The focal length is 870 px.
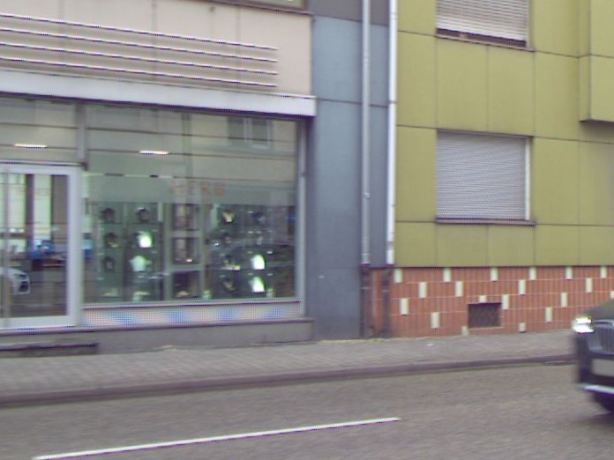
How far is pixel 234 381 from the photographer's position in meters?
10.2

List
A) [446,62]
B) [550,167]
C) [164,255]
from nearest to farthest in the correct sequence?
[164,255] < [446,62] < [550,167]

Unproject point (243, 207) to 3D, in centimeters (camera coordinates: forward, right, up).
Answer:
(3491, -244, 85)

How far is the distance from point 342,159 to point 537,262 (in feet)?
14.4

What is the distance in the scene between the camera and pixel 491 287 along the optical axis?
49.6 feet

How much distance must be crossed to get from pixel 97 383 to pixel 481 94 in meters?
8.43

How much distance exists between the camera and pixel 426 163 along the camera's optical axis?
14491 mm

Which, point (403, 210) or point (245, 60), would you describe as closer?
point (245, 60)

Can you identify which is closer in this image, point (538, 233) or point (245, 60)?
point (245, 60)

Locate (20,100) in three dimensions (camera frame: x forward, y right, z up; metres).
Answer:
(12.13, -3.84, 1.67)

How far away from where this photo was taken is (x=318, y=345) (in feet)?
39.7

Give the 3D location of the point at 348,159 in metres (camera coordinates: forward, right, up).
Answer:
(13.84, 0.68, 1.08)

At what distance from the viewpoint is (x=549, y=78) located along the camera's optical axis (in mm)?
15669

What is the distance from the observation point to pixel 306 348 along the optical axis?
11.9 meters

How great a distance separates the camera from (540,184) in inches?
615

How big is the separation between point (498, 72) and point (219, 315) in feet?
21.2

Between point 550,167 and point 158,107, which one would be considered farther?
point 550,167

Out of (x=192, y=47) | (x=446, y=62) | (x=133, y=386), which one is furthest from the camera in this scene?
(x=446, y=62)

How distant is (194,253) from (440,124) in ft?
15.3

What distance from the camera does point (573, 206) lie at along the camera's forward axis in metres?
15.9

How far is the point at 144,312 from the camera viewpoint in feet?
42.1

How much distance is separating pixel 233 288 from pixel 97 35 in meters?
4.05

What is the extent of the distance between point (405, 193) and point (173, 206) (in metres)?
3.75
